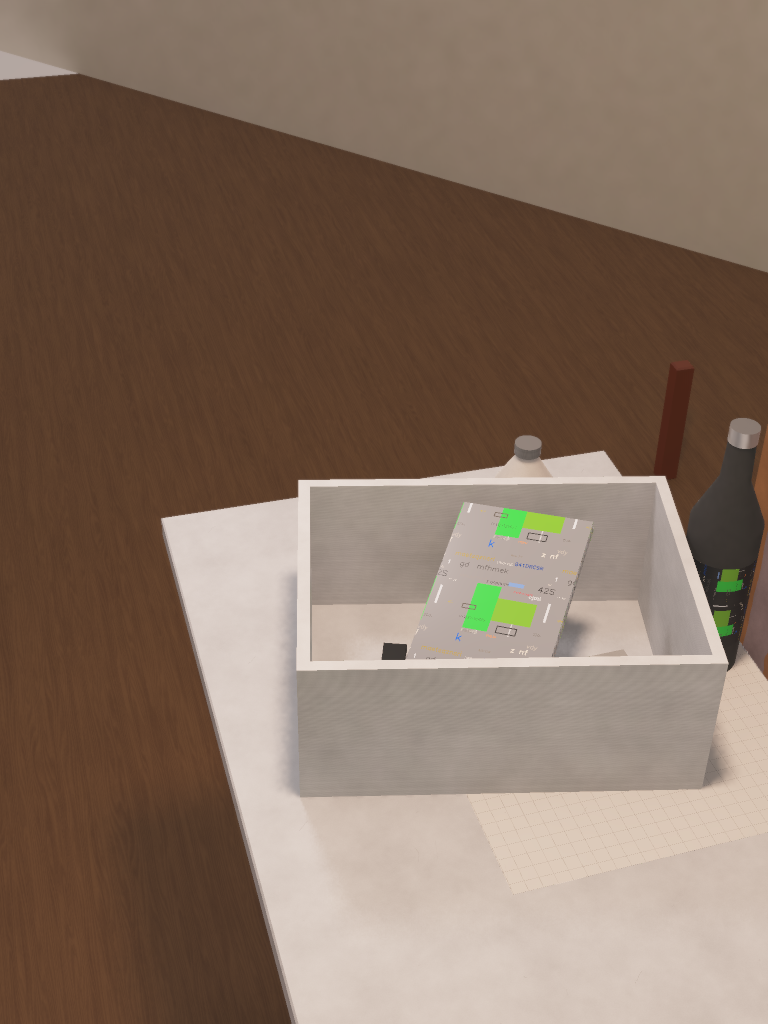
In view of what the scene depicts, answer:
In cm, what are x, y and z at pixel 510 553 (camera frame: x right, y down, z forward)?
(13.1, 4.3, 150.3)

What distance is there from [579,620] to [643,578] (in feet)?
0.284

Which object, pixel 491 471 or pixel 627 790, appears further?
pixel 491 471

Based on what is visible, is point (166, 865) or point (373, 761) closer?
point (373, 761)

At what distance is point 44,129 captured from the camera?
16.862ft

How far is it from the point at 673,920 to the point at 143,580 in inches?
78.83

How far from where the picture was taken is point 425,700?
135.9cm

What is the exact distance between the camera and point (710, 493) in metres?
1.476

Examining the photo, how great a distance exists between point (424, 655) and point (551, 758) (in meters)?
0.161

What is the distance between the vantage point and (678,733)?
140.0 centimetres

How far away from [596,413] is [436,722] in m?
2.430

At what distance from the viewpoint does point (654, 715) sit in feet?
4.539

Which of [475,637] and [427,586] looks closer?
[475,637]

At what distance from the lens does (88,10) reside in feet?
17.695

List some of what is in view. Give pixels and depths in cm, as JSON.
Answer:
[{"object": "book", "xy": [502, 585], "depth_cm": 148.2}]

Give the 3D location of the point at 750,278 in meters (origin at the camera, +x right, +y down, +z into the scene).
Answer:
(1.090, -0.694, 4.319)

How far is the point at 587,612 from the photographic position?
1.658 meters

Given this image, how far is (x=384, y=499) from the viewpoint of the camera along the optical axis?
1575mm
